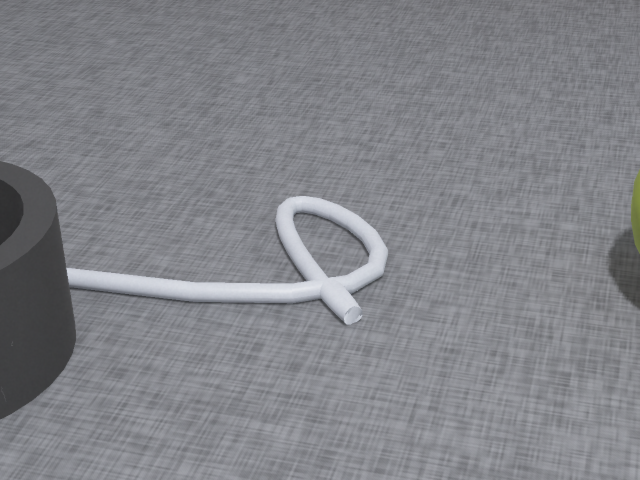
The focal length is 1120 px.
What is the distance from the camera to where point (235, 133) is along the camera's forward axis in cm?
50.8

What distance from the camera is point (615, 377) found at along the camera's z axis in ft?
1.134

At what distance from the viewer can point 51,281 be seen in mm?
340

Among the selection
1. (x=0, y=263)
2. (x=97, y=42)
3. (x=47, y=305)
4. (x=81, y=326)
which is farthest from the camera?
(x=97, y=42)

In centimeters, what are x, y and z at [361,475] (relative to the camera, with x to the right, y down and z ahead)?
(1.1, 6.5, 31.0)

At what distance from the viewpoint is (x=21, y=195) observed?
355mm

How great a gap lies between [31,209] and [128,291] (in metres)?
0.055

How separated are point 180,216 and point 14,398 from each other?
12.6 centimetres

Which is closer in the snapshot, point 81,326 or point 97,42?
point 81,326

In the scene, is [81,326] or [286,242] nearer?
[81,326]

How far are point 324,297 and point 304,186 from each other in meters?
0.091

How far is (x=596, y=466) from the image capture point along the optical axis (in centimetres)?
31.1

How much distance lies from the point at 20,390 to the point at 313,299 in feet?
0.340

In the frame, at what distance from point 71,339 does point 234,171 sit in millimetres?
136

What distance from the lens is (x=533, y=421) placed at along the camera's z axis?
1.076 feet

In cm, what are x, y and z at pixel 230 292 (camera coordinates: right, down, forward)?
(-3.1, 1.8, 38.3)

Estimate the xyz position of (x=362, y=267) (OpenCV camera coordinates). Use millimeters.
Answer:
(15, 10, 392)

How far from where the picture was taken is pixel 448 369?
35.1 cm

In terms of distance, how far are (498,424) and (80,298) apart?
0.154m

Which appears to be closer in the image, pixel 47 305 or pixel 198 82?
pixel 47 305

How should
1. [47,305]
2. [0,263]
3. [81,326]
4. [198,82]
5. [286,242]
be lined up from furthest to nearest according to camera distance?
[198,82]
[286,242]
[81,326]
[47,305]
[0,263]

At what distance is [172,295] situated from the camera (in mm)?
386

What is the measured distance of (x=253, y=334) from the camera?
0.370 metres
